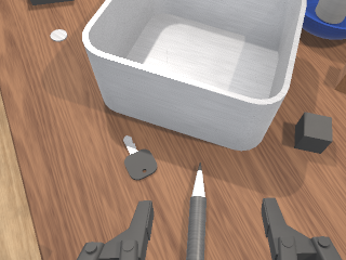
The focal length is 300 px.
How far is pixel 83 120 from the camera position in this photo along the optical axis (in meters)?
0.321

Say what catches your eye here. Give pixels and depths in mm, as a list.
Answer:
- bin (198,43): 370 mm
- coin (58,35): 377 mm
- marker (195,252): 243 mm
- key (139,160): 295 mm
- block (313,132): 279 mm

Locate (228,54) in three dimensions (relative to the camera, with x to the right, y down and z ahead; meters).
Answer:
(0.069, -0.092, 0.362)

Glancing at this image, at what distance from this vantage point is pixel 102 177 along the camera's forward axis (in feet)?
0.956

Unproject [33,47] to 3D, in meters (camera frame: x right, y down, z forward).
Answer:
(-0.156, -0.094, 0.369)

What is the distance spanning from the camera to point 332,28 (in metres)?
0.331

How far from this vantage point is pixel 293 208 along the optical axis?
272mm

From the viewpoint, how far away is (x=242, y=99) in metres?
0.232

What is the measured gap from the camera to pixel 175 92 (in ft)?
0.840

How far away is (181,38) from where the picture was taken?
1.229 feet

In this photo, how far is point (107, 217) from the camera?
27.3cm
